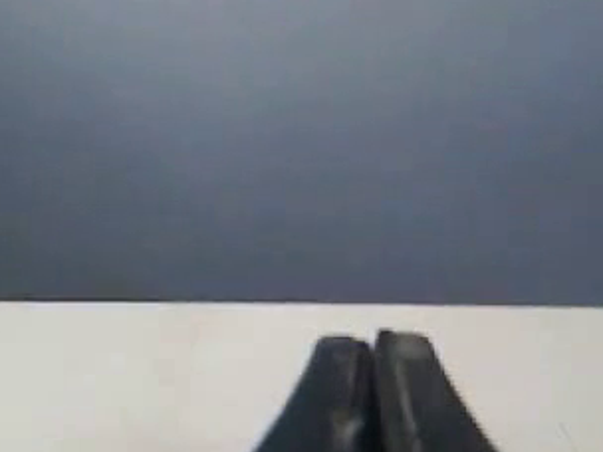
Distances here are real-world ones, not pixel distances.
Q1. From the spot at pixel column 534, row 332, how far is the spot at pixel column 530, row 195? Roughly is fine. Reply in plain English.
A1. Close to 19 centimeters.

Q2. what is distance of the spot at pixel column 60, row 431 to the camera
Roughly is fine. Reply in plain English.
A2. Roughly 72 centimeters from the viewpoint.

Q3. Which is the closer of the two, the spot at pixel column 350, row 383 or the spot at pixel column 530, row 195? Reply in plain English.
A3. Closer: the spot at pixel column 350, row 383

